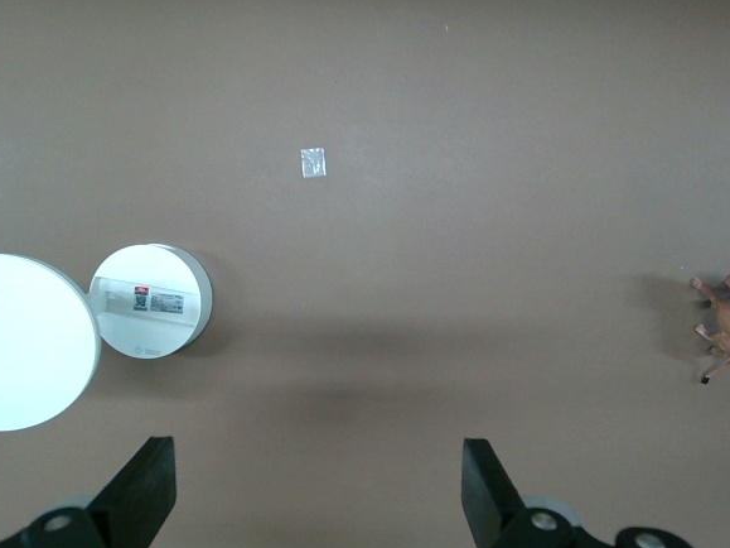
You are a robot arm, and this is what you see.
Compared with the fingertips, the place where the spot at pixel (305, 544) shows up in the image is lower.
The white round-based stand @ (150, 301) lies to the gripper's left.
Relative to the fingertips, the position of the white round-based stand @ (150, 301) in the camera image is higher.
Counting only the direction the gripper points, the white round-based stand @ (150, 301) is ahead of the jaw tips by 13.1 in.
